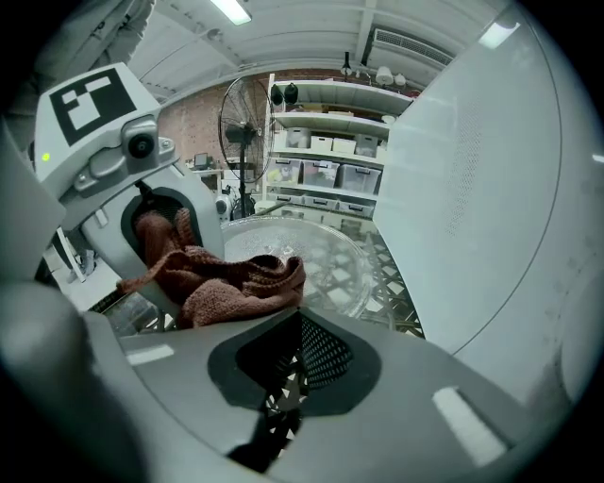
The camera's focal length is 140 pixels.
Along the viewing direction, how far away is point (292, 190)? (Unit: m)
Answer:
About 1.79 metres.
Tell me how far into the scene point (284, 148) sits, measured from the camera. (Unit: m)
Answer:
About 1.53 metres.
From the camera's viewpoint, is point (285, 121) closer in than point (323, 116)? Write 1 for yes and 0 for no.
Answer:
0
How far away from the viewer does point (310, 188) sit? (Unit: m)
Answer:
About 1.69 metres.
camera-to-point (348, 176) minus camera-to-point (328, 216)? (Unit: m)
Answer:
About 1.09 metres.
How far do you reckon point (284, 148) is from point (323, 116)? (Unit: m)
Answer:
About 0.58 metres.
